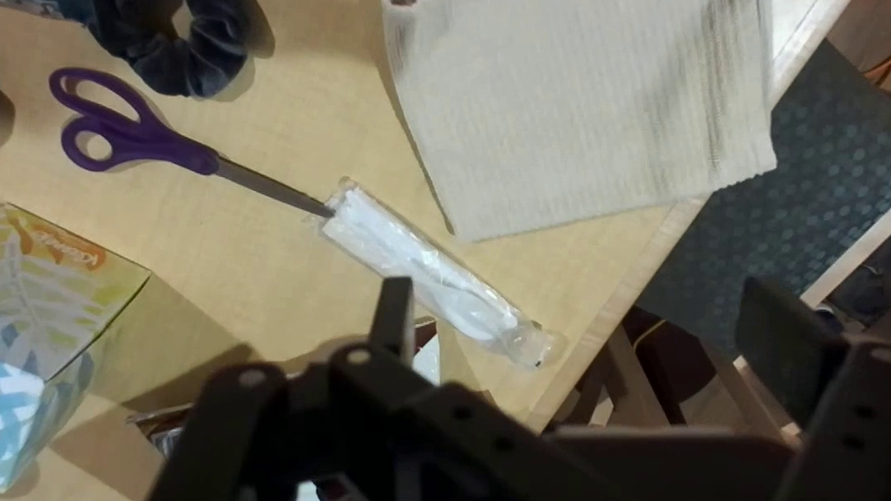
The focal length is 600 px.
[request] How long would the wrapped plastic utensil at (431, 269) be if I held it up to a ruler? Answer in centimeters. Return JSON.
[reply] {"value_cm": 21.2}
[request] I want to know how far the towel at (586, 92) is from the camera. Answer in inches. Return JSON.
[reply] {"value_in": 15.3}
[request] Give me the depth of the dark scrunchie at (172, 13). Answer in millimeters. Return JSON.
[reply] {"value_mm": 381}
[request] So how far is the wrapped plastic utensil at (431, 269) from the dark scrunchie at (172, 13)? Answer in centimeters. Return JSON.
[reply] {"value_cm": 23.9}
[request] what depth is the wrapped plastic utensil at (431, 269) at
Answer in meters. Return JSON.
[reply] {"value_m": 0.450}
